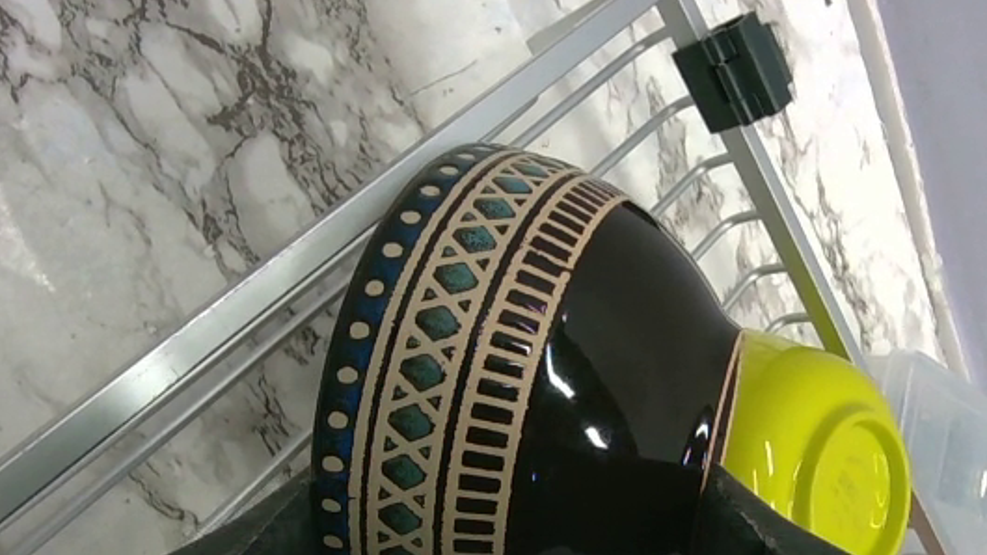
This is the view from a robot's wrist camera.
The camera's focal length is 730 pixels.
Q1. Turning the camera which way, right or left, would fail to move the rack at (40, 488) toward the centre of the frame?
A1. right

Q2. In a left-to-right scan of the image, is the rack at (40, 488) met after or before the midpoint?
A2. before

